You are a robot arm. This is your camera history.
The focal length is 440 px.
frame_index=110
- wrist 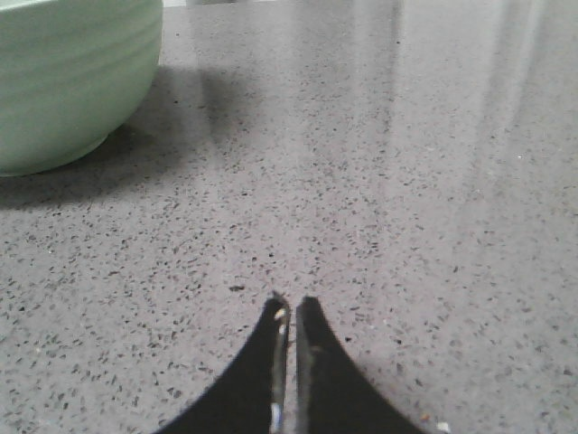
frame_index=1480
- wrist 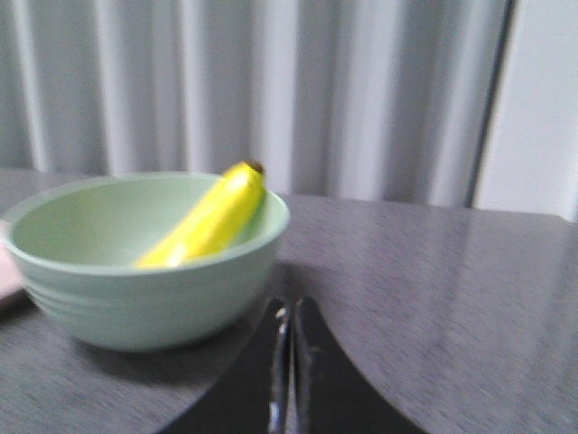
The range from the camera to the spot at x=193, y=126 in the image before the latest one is 30 cm.
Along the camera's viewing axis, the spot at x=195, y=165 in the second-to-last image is 25 cm out.
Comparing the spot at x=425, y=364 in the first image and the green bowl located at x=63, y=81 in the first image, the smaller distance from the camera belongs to the spot at x=425, y=364 in the first image.
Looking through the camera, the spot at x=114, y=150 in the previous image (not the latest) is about 27 cm away.
